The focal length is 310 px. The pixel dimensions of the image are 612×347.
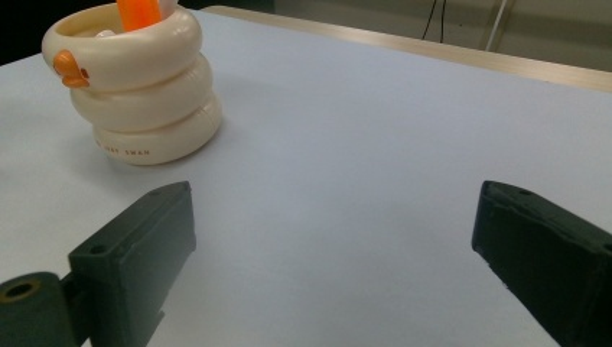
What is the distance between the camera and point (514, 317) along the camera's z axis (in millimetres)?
152

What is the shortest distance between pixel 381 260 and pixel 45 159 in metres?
0.282

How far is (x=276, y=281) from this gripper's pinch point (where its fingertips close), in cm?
8.4

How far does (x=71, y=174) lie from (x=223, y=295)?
173 millimetres

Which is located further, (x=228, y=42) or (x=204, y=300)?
(x=228, y=42)

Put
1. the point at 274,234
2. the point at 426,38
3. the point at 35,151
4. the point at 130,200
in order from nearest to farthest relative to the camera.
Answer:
the point at 274,234
the point at 130,200
the point at 35,151
the point at 426,38

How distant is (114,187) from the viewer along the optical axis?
0.763ft

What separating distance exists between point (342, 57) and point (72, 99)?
0.275 m

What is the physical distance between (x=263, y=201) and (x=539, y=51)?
4.802ft

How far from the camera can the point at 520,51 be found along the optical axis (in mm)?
1248

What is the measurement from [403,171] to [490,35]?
4.423 ft

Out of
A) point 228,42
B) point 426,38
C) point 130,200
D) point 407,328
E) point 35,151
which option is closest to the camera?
point 407,328

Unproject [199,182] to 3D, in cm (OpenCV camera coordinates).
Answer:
(-7.8, 0.7, 23.2)

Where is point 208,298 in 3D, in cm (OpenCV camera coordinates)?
(-5.2, 6.7, 16.7)

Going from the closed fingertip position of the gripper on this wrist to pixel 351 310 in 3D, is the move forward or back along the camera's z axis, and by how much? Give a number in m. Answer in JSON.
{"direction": "forward", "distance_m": 0.047}

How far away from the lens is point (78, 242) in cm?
19.8

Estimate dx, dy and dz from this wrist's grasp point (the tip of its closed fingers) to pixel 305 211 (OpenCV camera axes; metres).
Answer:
(-0.009, 0.019, 0.095)

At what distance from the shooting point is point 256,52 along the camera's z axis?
398 mm

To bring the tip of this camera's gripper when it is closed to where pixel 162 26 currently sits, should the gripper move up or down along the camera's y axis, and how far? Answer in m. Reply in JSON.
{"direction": "up", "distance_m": 0.099}

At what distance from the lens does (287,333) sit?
0.153 metres

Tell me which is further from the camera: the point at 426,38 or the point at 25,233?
the point at 426,38

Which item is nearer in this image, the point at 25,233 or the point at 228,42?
the point at 25,233

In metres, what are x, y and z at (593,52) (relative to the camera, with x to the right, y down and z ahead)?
(1.057, -0.440, 1.144)

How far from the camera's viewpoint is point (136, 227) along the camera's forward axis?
6.8 centimetres

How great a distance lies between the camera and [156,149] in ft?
0.753

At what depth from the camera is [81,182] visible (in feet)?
0.781

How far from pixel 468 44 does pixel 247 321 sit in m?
1.498
